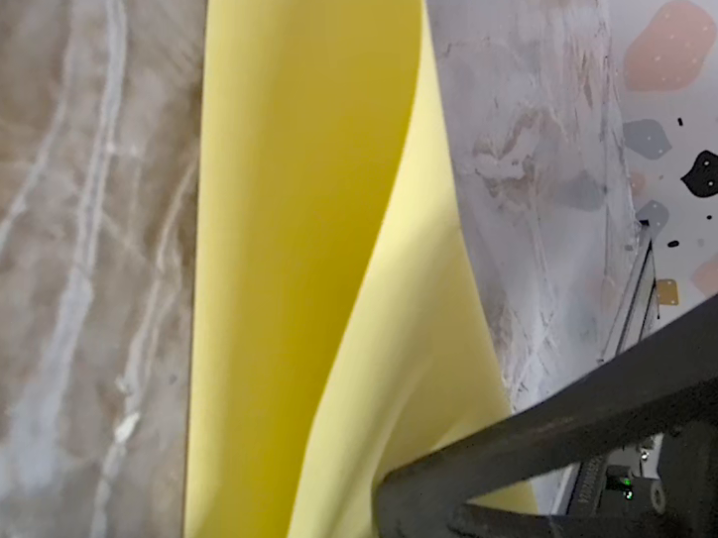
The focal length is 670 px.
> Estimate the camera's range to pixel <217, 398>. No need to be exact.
4 in
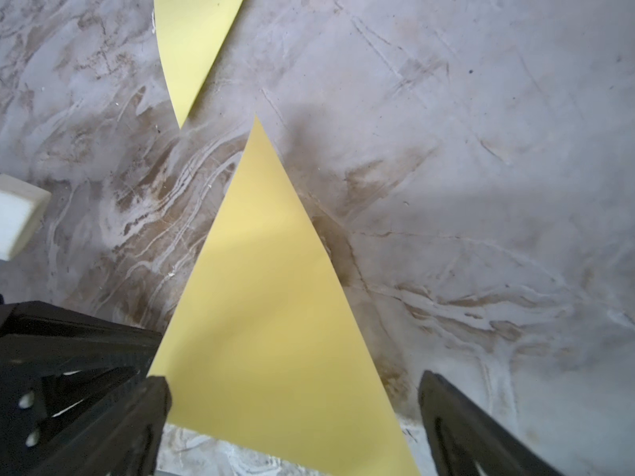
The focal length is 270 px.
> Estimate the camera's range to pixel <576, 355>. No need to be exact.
6 in
